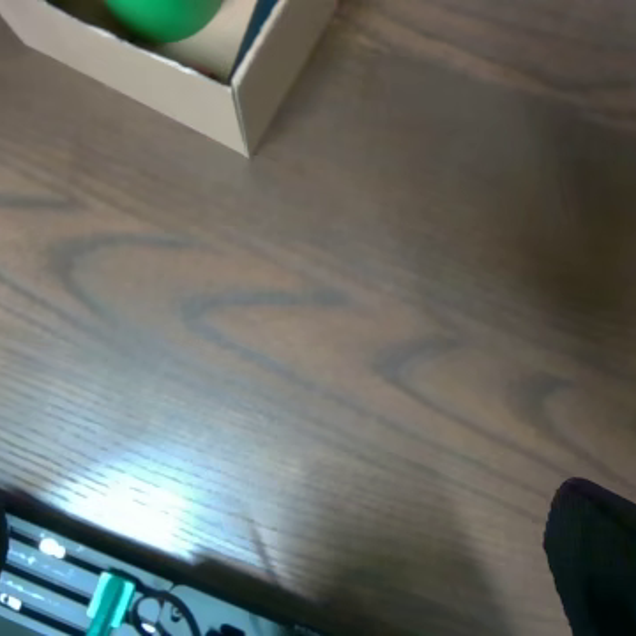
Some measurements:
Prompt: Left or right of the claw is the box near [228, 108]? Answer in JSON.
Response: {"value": "left"}

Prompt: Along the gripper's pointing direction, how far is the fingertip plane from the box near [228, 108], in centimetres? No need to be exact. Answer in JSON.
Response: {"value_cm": 29}

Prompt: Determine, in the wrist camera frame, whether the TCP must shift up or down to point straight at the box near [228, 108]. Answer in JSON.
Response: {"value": "up"}

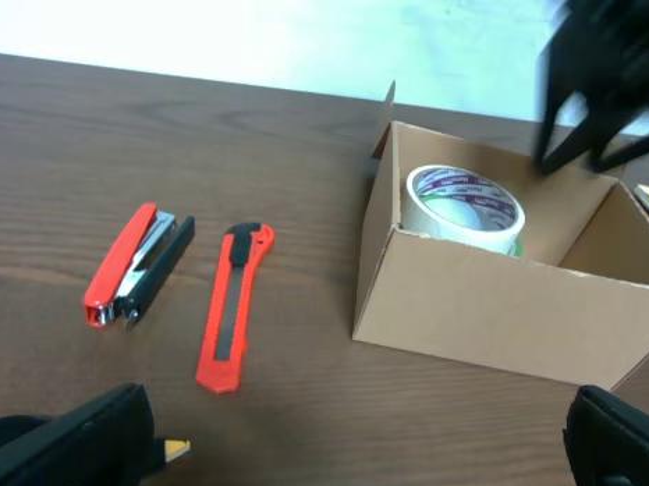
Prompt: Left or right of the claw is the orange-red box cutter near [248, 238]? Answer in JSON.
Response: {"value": "left"}

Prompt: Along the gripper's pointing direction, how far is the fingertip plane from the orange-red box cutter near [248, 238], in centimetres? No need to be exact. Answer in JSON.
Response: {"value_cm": 24}

